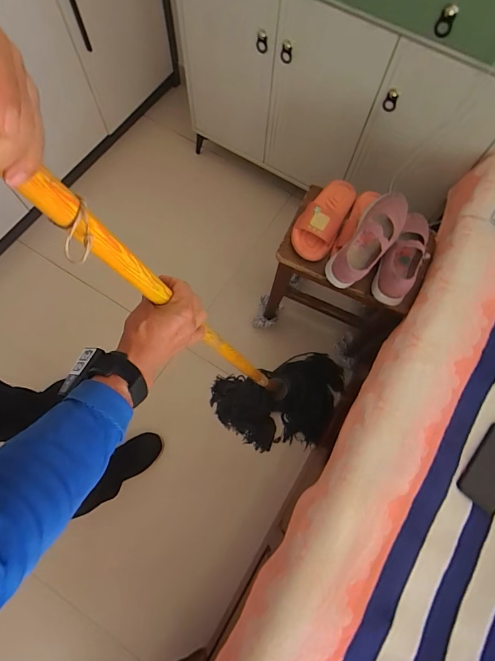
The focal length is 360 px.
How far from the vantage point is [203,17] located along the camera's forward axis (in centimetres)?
102.7

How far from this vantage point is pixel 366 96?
0.958 meters

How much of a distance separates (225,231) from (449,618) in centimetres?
149.6

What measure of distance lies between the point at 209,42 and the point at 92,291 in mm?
946

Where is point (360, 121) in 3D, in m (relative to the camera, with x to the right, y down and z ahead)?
(0.320, -0.589, 1.030)

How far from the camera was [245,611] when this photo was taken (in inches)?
26.87

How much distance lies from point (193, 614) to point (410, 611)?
701 mm

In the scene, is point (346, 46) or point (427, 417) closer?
point (427, 417)

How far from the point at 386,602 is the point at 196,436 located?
718 millimetres

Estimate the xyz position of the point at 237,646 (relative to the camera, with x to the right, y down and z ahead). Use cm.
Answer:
(-1.7, 54.5, 62.9)

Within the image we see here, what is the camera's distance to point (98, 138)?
4.641 feet

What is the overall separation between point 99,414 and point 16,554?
122mm

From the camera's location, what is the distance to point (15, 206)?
130.3 centimetres

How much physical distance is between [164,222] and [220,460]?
1.148m

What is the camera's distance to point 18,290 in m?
1.448

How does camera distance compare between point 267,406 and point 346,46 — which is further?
point 267,406

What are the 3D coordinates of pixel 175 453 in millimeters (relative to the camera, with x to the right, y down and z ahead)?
(-235, 404, 1196)

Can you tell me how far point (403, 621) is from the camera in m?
0.596

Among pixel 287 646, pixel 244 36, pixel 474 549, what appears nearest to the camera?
pixel 287 646

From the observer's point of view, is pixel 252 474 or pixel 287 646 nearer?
pixel 287 646

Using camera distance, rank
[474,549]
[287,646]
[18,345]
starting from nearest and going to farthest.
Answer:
[287,646], [474,549], [18,345]

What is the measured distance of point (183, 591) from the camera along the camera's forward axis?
1076mm

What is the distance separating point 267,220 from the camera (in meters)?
1.588
